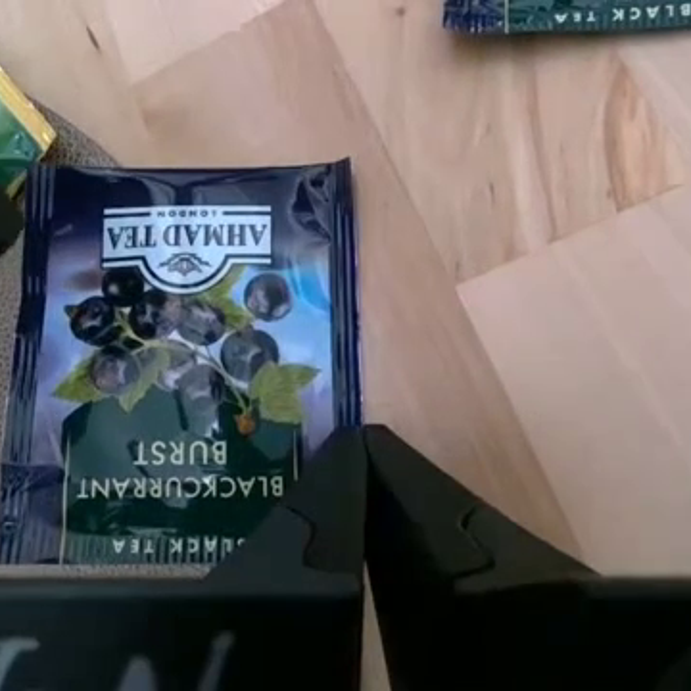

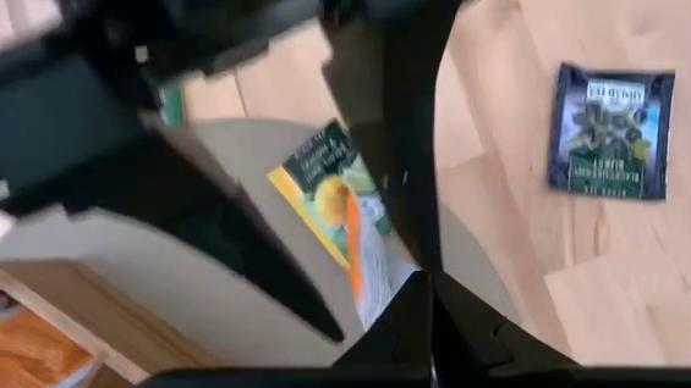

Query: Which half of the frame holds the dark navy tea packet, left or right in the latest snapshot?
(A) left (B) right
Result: (B)
